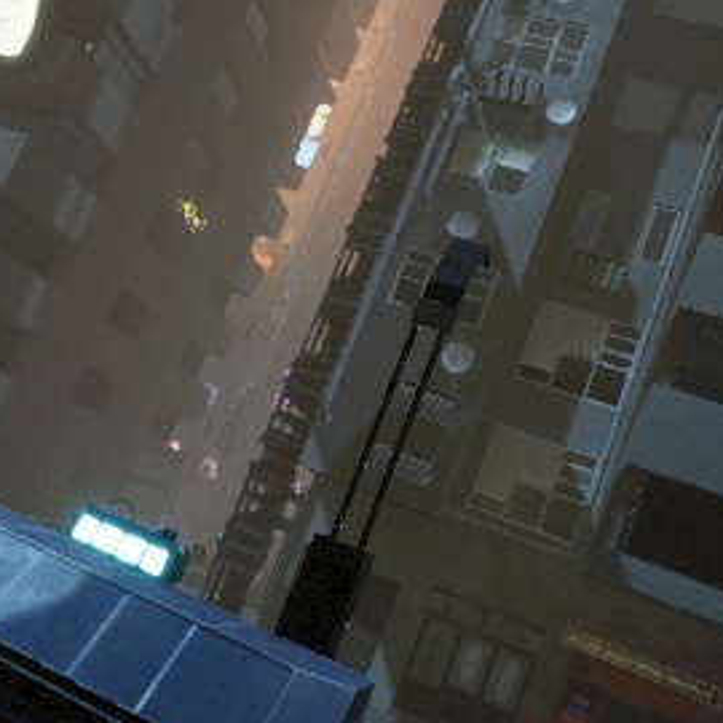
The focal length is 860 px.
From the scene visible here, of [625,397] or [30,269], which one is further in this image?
[30,269]

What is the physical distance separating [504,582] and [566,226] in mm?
8009

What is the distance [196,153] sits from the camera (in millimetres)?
31458

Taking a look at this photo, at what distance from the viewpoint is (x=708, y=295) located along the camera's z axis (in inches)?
617

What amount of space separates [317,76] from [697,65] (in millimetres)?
20806

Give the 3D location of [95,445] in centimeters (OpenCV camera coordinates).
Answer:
(-956, 300, 3000)

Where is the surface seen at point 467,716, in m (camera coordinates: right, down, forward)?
(2.11, 7.26, 17.70)

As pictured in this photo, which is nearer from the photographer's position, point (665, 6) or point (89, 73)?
point (665, 6)

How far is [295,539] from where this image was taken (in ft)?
62.2

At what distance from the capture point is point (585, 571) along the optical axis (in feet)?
55.9

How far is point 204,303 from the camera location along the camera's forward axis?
34.4 metres

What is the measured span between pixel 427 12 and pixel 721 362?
50.8 metres

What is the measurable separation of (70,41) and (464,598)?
1754cm

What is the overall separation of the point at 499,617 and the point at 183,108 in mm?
19587

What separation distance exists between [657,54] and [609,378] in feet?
25.8

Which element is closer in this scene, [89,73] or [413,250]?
[413,250]

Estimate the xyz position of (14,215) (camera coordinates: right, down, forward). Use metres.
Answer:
(-9.66, -4.05, 23.20)

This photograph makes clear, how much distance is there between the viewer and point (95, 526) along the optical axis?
28.4 ft

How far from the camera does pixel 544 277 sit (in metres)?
19.5

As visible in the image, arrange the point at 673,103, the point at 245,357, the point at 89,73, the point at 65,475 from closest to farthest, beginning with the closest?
the point at 673,103, the point at 89,73, the point at 65,475, the point at 245,357

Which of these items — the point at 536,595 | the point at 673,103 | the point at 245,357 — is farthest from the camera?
the point at 245,357

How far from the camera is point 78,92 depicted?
23.5 metres

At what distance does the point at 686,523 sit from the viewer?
15067mm
